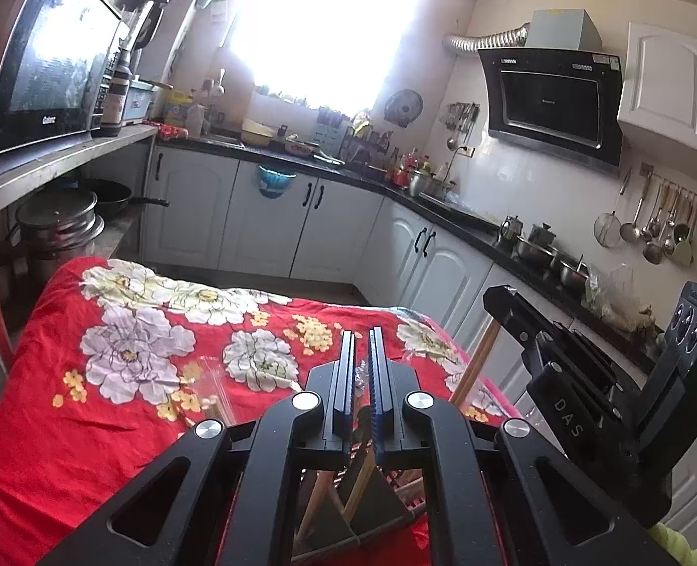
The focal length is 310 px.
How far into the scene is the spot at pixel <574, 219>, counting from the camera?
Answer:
3.9 feet.
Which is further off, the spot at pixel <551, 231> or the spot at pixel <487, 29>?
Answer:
The spot at pixel <487, 29>.
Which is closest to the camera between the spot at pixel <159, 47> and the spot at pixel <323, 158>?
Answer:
The spot at pixel <159, 47>.
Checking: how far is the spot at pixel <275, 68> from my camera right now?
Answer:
5.3 feet.
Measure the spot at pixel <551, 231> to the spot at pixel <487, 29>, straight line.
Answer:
5.6 feet.
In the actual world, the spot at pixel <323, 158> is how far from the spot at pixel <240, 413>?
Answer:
5.6 feet.
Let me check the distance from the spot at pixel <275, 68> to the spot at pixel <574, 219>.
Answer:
6.4 feet.
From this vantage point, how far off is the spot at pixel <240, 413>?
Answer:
1.1 feet.
